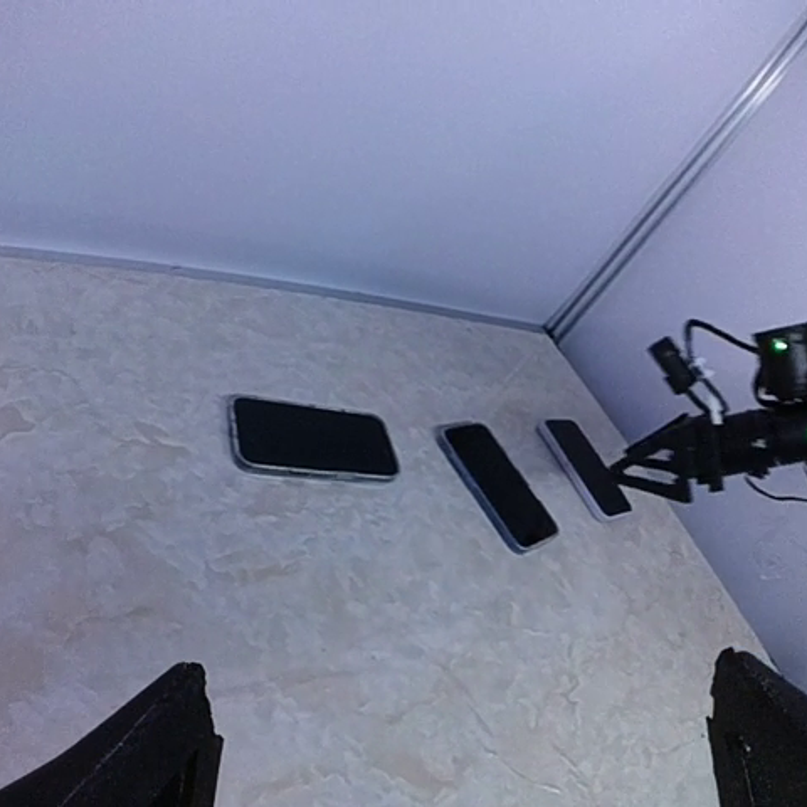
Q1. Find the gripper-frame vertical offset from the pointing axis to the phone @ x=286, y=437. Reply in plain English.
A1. The TCP, moving up or down in the gripper frame to center on the phone @ x=286, y=437, needs to go 14.5 cm down.

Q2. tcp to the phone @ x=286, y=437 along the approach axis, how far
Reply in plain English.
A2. To be level with the phone @ x=286, y=437, the gripper must still advance 35.1 cm.

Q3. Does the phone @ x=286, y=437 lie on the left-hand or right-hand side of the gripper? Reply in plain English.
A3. Compared with the jaws, the phone @ x=286, y=437 is off to the left.

